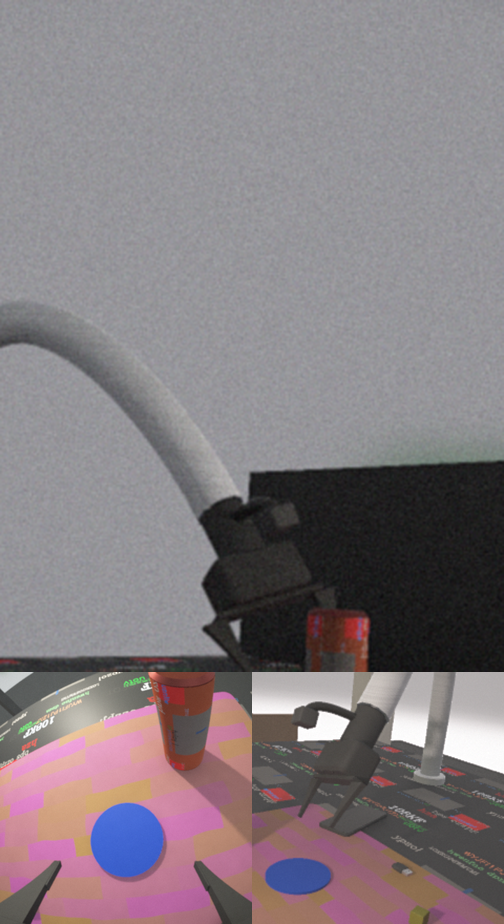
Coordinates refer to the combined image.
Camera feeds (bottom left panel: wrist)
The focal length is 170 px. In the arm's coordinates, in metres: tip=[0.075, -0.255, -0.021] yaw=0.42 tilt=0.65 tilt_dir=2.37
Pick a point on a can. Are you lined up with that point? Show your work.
Can: at (183, 714)
Where the gripper would land if it went straight down: (143, 862)
Gap right in the picture: about 0.054 m
Gap up in the picture: about 0.111 m
Picture right, in the arm's axes = (cos(yaw), sin(yaw)) = (cos(0.42), sin(0.42)) = (0.913, 0.408)
Picture up, in the arm's axes = (-sin(yaw), cos(yaw)) = (-0.408, 0.913)
Move = gap right * picture right + gap up * picture up = 0.054 * (0.913, 0.408) + 0.111 * (-0.408, 0.913) = (0.004, 0.123) m
Goal = tip + move = (0.075, -0.255) + (0.004, 0.123) = (0.079, -0.132) m
Length of the move = sqrt(0.004^2 + 0.123^2) = 0.123 m
Lined up (within 0.02 m)? 0.123 >= 0.02, so no
